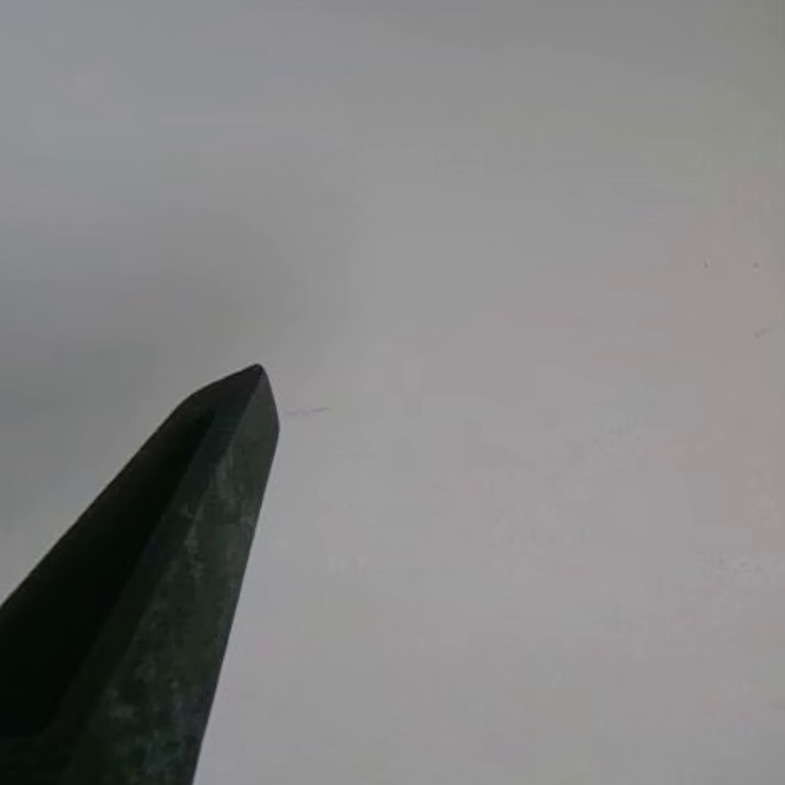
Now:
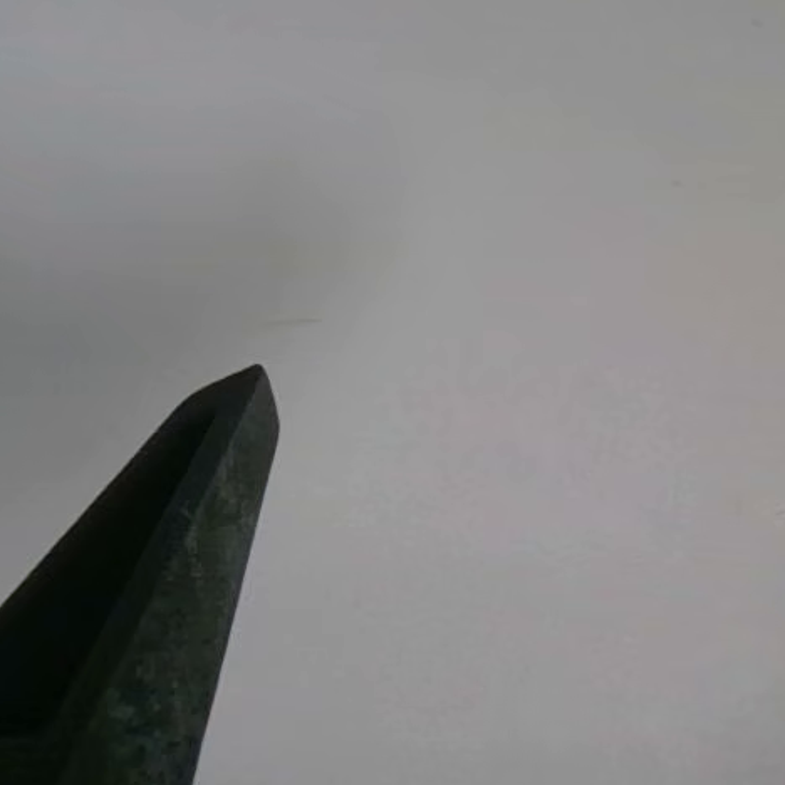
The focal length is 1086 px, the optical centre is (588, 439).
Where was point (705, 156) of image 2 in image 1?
[679, 247]
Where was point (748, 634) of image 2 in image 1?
[734, 682]
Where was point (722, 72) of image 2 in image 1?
[691, 171]
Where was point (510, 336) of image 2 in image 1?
[507, 413]
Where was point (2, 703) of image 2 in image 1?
on the gripper
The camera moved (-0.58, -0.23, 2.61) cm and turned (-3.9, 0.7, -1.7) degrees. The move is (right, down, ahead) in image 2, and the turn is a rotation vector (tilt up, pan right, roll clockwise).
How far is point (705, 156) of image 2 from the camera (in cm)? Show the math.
Same point in image 1: (679, 247)
Lens distortion: small
With the camera's turn undone = (679, 247) rotated by (3.9, -0.7, 1.7) degrees = (674, 173)
Shift in x = 674 - 705 = -31 px
Pixels from centre = 674 - 588 = 86 px
Depth = (focal length * move right - pixels from centre * move ahead) / shift = (1086 * (-0.58) - 86 * 2.61) / (-31) = (-629.88 - 224.46) / (-31) = -854.34 / (-31) = 27.6 cm
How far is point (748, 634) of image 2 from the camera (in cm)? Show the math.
Same point in image 1: (734, 682)
Lens distortion: small
With the camera's turn undone = (734, 682) rotated by (3.9, -0.7, 1.7) degrees = (713, 609)
Shift in x = 713 - 748 = -35 px
Pixels from centre = 713 - 588 = 125 px
Depth = (focal length * move right - pixels from centre * move ahead) / shift = (1086 * (-0.58) - 125 * 2.61) / (-35) = (-629.88 - 326.25) / (-35) = -956.13 / (-35) = 27.3 cm
